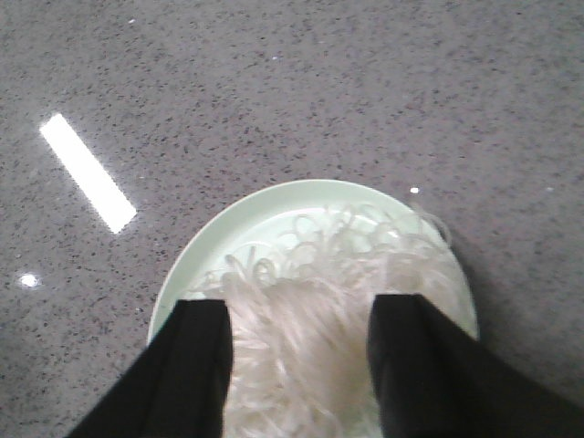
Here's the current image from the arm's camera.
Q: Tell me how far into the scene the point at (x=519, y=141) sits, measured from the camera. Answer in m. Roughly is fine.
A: I'd say 0.28 meters.
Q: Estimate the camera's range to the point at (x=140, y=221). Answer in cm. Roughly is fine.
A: Estimated at 33 centimeters.
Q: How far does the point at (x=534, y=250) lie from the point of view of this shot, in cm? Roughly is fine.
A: 25 centimeters from the camera.
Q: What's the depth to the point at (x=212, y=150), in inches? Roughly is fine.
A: 13 inches.
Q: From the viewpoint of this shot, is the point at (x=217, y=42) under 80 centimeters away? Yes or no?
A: yes
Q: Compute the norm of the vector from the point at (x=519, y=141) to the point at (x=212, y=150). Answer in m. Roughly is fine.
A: Close to 0.21 meters.
